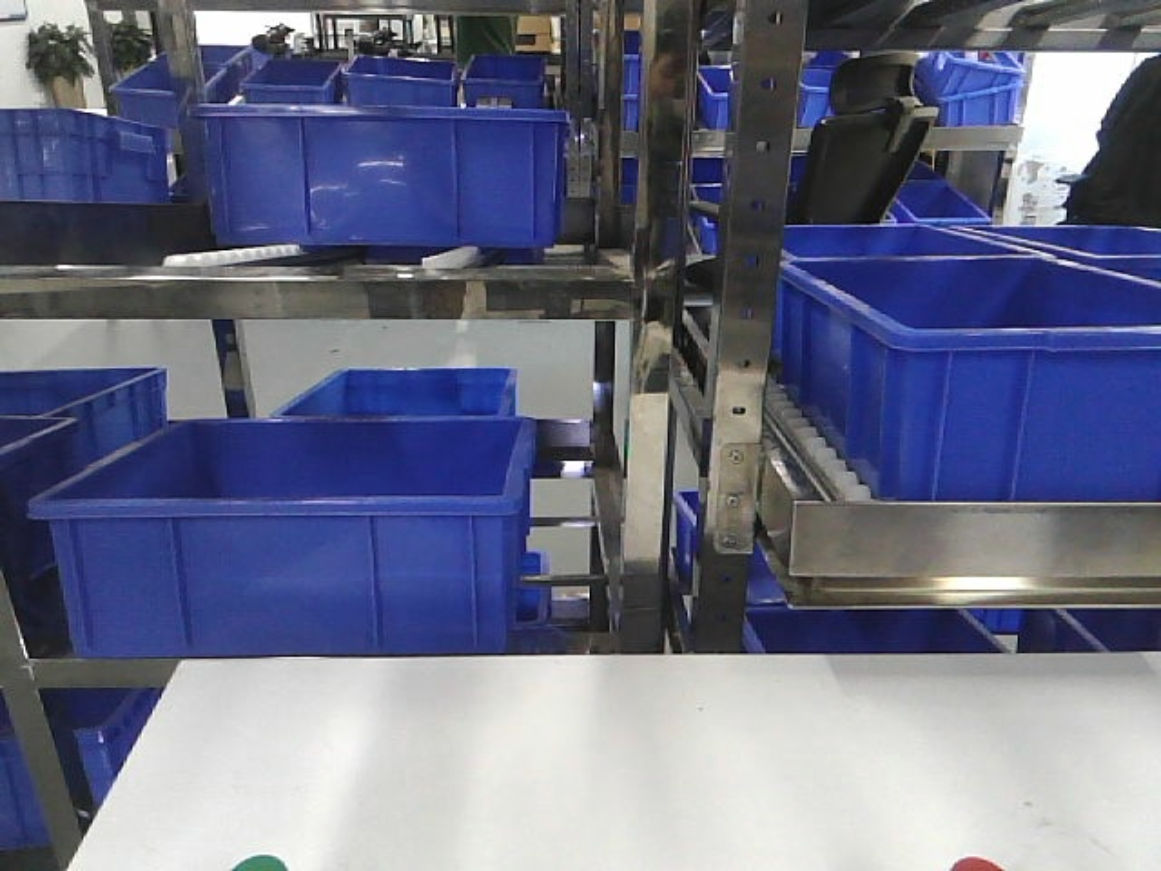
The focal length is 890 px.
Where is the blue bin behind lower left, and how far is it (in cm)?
(394, 391), 161.2 cm
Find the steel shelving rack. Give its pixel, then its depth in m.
(815, 550), 0.770 m
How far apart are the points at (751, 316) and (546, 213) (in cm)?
44.7
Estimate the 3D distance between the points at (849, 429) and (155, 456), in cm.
80.7
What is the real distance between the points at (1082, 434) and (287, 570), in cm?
74.4
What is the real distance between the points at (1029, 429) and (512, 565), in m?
0.499
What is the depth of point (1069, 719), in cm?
77.2
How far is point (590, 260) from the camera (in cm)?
147.7
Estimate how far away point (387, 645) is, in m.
0.912
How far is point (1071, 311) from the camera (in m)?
1.052
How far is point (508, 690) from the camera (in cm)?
80.6
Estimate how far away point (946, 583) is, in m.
0.818
